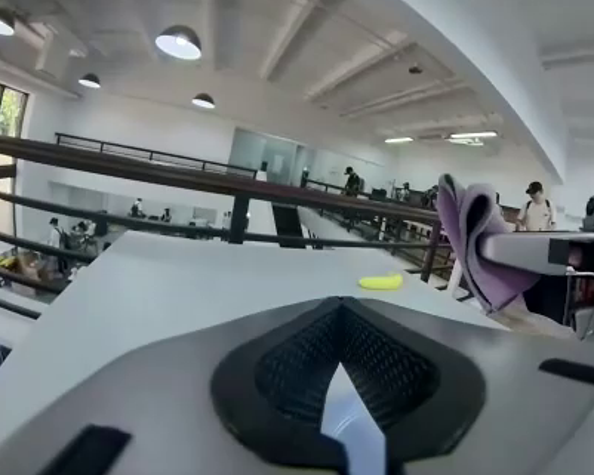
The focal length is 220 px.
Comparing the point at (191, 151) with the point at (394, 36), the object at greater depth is the point at (191, 151).
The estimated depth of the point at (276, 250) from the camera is 0.87 metres.
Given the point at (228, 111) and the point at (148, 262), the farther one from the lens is the point at (228, 111).
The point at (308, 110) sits 5.61 metres from the camera.
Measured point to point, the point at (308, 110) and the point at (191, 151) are 3.37 metres apart.
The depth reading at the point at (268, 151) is 5.70 metres.
